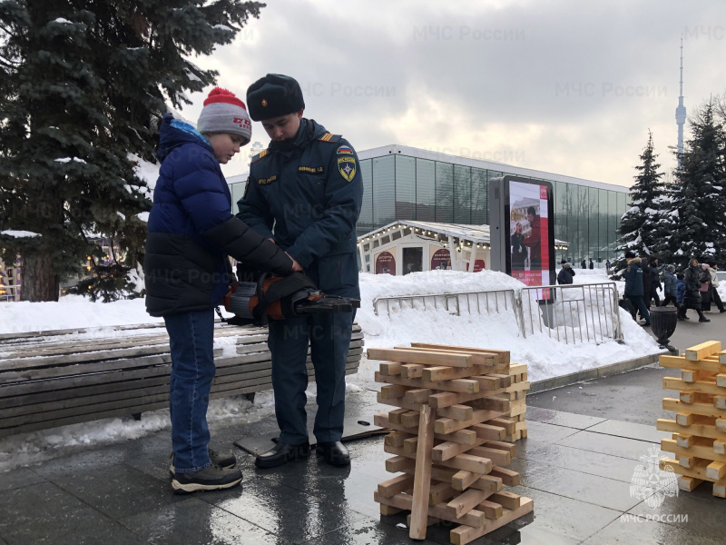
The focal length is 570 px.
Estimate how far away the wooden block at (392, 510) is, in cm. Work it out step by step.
Edges: (379, 504), (402, 511)
Real size ≈ 11.8 cm
Size in the image = √((402 − 379)² + (511 − 504)²) = 24 px
Distance = focal length × real size ÷ size in the image = 570 × 11.8 ÷ 24 = 280.2 cm
